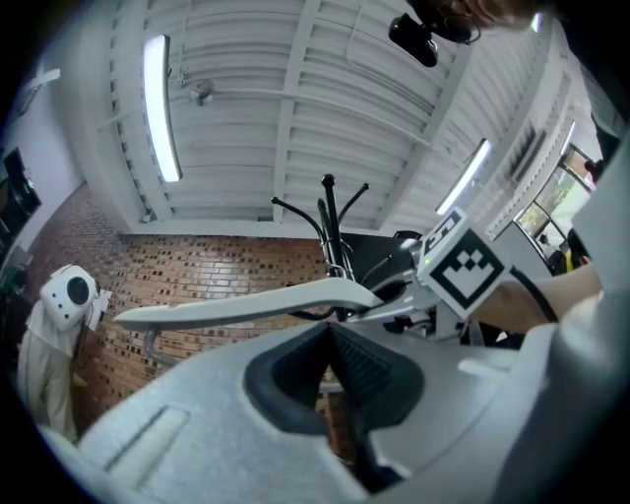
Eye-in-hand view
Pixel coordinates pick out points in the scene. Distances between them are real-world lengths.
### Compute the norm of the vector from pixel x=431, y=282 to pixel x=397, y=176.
1.96 m

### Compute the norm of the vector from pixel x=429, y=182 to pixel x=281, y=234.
2.08 m

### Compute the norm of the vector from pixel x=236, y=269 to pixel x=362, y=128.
1.74 m

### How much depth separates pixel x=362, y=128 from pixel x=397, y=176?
0.46 m

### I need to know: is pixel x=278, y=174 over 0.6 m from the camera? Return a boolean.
True

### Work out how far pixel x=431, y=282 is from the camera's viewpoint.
0.11 m

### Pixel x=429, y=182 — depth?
1.68 m

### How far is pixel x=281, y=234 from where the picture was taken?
1.55 m

